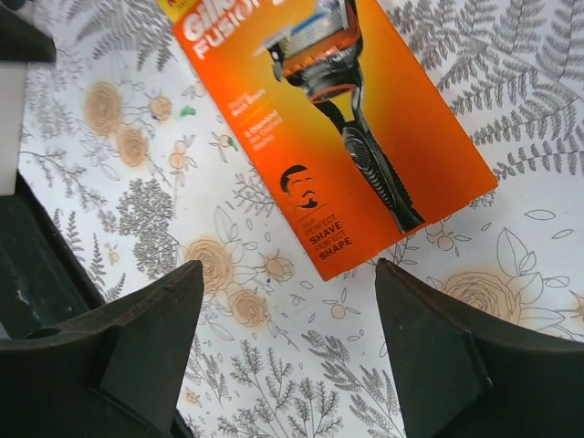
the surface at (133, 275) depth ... 28.6 cm.
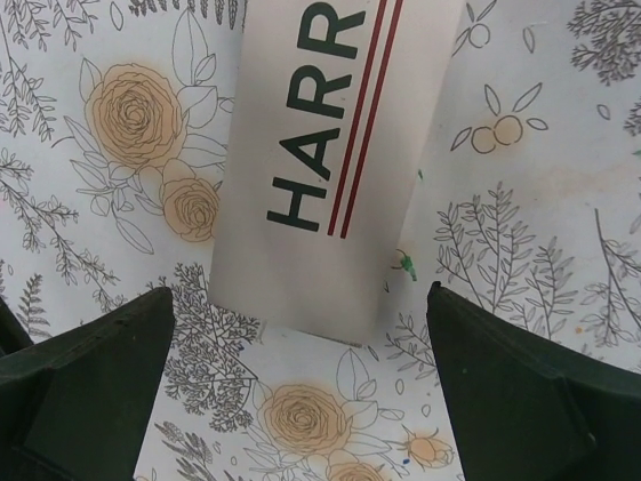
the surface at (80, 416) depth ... 8.5 cm.
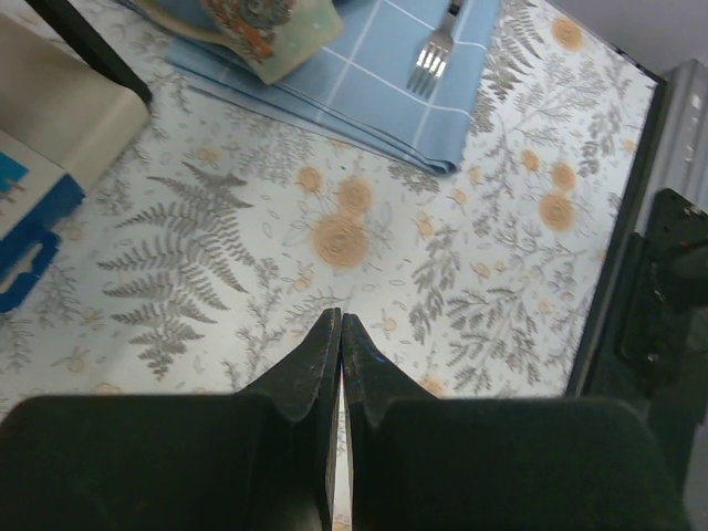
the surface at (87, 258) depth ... 29.4 cm.
